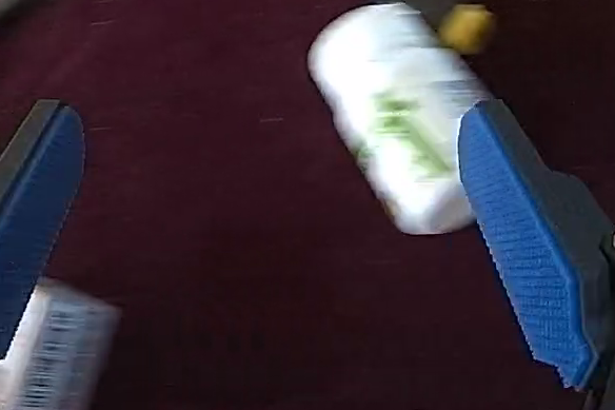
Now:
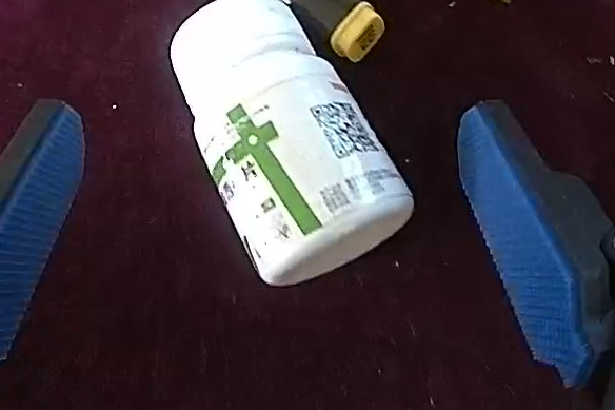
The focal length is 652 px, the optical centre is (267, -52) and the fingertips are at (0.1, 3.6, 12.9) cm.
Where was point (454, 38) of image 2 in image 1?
[550, 24]
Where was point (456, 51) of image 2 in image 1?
[552, 35]
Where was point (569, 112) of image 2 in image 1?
out of view
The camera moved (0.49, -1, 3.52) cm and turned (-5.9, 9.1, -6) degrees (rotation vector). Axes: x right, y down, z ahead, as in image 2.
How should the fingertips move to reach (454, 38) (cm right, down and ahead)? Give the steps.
In image 1: (550, 24)
Lens distortion: too large to triangulate
Estimated depth ≈ 14.6 cm
Right of the camera = (x − centre x) × depth / focal length = (454 − 267) × 14.6 / 652 = 4.2 cm
Down from the camera = (y − centre y) × depth / focal length = (38 − (-52)) × 14.6 / 652 = 2.0 cm
From the fingertips = (right, down, depth) − fingertips = (4.2, 2.0, 14.6) − (0.1, 3.6, 12.9) = (4.1, -1.6, 1.7) cm
Between the fingers? no
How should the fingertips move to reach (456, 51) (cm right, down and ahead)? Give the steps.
In image 1: (552, 35)
Lens distortion: too large to triangulate
Estimated depth ≈ 14.4 cm
Right of the camera ≈ 4.3 cm
Down from the camera ≈ 2.4 cm
From the fingertips = (right, down, depth) − fingertips = (4.3, 2.4, 14.4) − (0.1, 3.6, 12.9) = (4.2, -1.2, 1.5) cm
Between the fingers? no
